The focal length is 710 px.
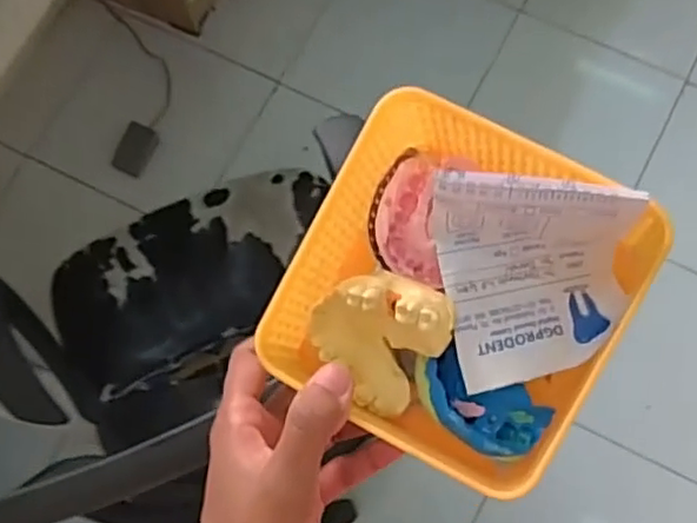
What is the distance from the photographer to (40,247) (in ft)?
5.155

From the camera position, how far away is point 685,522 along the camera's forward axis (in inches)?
50.23

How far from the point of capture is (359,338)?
0.317 metres

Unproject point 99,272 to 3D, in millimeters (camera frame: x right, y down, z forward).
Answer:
(-366, 30, 1094)

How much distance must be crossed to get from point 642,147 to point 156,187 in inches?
41.77

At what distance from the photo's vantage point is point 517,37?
5.576 ft

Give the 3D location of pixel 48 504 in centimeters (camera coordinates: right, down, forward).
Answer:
(-23.6, 19.6, 54.8)

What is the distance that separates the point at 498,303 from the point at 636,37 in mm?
1555

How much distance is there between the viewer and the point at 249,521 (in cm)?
26.4

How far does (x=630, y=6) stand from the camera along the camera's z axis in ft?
5.568

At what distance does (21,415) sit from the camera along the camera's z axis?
0.888 m

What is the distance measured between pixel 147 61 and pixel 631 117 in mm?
1063

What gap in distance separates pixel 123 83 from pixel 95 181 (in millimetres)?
224

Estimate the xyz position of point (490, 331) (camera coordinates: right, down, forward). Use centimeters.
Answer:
(6.2, 3.3, 30.4)

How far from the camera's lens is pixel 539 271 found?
31.2 cm

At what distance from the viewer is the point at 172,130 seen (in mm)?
1650
